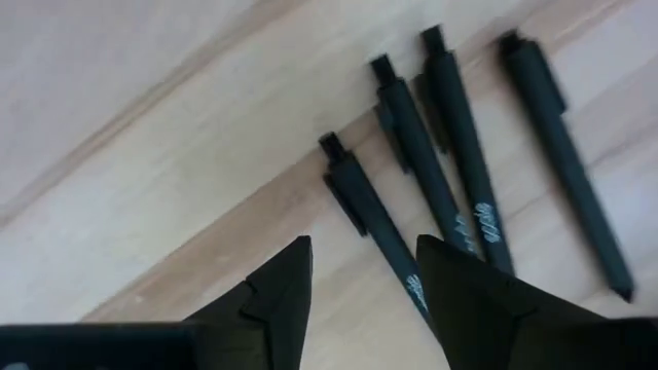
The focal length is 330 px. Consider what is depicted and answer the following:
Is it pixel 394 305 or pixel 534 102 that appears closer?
pixel 534 102

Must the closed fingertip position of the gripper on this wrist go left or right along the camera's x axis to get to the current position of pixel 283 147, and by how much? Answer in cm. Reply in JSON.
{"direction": "left", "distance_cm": 2.7}

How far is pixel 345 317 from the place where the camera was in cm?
15.0

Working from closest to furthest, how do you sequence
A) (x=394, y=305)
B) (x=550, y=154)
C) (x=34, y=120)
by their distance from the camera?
(x=34, y=120) < (x=550, y=154) < (x=394, y=305)

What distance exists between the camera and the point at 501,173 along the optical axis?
132 mm

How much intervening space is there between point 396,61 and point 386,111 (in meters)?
0.017

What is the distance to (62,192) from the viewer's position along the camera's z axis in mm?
116

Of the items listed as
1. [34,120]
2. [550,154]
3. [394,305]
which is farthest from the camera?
[394,305]

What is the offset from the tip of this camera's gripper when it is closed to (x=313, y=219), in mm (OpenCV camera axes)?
(-17, -7, 21)

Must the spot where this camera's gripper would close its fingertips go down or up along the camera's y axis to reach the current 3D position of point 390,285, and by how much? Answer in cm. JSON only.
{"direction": "down", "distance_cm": 2.3}

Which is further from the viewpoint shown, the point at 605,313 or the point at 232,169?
the point at 605,313

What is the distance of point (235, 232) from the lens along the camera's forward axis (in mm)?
129

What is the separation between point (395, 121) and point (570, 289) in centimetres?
12.6

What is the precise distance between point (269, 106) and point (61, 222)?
8.8 cm

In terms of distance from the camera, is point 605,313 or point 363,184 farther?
point 605,313

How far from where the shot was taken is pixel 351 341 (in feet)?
0.513

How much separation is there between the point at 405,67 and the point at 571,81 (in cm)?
6.4

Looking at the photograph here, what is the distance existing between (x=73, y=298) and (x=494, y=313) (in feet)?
0.501

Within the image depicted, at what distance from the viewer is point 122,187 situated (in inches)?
4.64

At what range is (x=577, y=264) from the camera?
0.506 ft

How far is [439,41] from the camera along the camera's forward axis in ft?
0.355

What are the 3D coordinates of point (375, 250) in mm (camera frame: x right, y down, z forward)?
(18, 26, 139)

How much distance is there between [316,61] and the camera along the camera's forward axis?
11.0 centimetres

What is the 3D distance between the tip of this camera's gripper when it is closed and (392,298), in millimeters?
53

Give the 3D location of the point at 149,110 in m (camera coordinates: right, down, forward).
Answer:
(-0.060, -0.026, 0.109)

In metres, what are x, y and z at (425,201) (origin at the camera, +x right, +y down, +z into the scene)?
(0.037, 0.005, 0.133)

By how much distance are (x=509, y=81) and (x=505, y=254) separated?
7.0 centimetres
